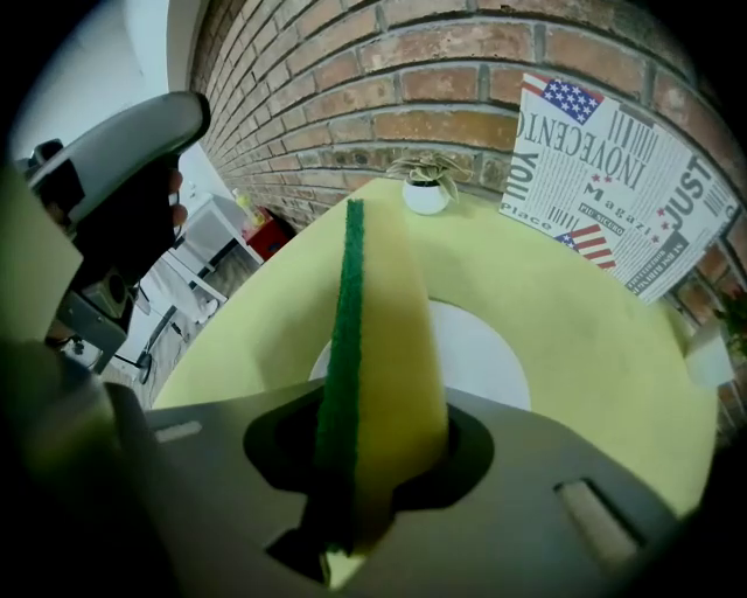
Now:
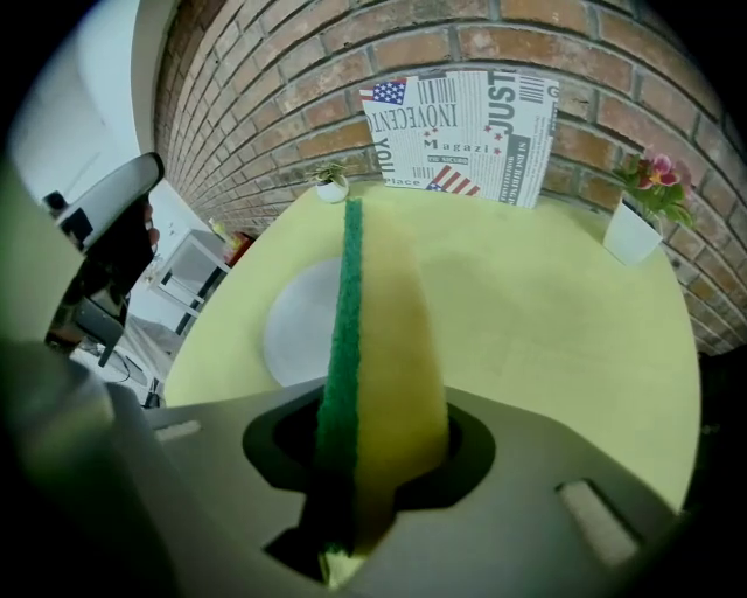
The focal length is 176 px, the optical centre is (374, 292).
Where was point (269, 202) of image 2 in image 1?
[307, 183]
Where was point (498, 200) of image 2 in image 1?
[625, 284]
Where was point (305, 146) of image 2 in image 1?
[385, 122]
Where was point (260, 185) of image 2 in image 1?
[303, 160]
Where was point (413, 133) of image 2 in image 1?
[579, 167]
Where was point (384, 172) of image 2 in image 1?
[508, 194]
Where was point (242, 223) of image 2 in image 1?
[269, 199]
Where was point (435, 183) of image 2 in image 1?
[570, 238]
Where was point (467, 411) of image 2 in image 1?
on the gripper
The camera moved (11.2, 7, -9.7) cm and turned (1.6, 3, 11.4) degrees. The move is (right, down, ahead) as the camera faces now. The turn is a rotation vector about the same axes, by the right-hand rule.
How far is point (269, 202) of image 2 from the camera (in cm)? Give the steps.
Same point in image 1: (307, 183)
Lens distortion: too large to triangulate
Estimated depth ≈ 59.1 cm
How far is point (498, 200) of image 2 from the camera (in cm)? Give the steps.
Same point in image 1: (625, 284)
Lens distortion: too large to triangulate
Estimated depth ≈ 21.2 cm
